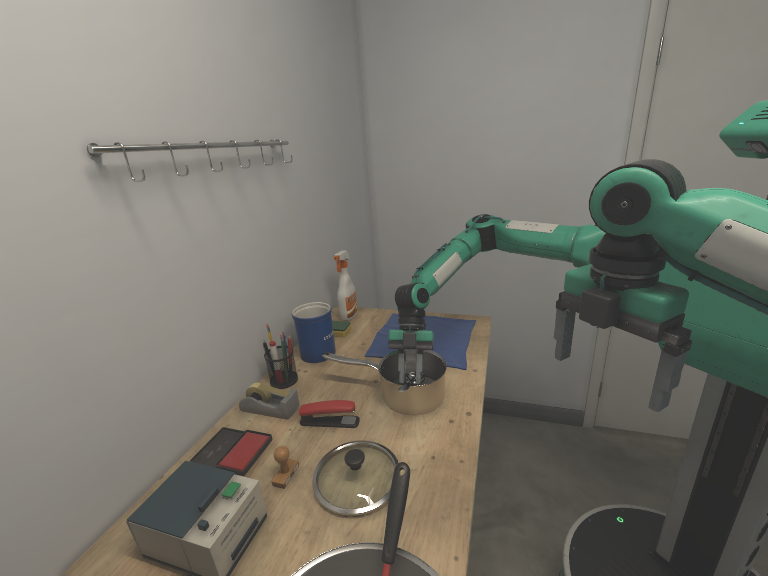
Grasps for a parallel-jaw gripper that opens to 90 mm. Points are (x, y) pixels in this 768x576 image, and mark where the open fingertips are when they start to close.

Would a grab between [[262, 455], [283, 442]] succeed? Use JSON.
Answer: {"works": false, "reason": "misses"}

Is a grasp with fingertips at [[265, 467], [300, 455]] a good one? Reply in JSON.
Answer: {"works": true}

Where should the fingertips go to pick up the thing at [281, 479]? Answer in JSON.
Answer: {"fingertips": [[271, 468], [294, 454]]}

